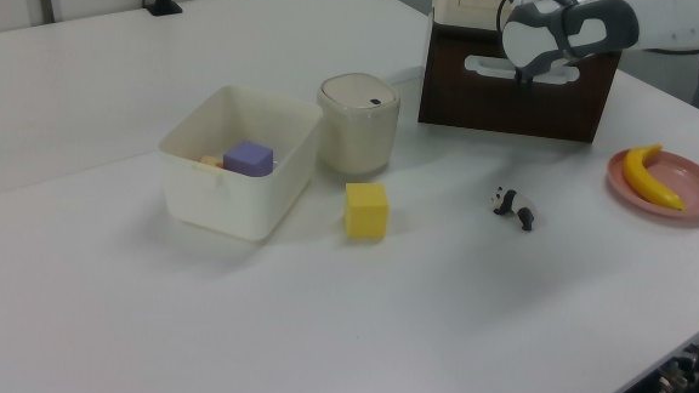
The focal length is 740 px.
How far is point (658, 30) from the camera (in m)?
0.82
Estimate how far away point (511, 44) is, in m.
1.02
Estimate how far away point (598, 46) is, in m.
0.88
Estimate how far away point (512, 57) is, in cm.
102.7
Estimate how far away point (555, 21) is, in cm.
93.2
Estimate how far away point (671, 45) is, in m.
0.83
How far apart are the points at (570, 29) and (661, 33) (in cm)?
11.9
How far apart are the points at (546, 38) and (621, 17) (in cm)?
13.3
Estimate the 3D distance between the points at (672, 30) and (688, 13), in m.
0.04
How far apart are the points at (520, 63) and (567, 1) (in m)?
0.10
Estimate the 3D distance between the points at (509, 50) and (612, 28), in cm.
19.8
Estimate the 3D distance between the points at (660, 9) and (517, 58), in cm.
24.2
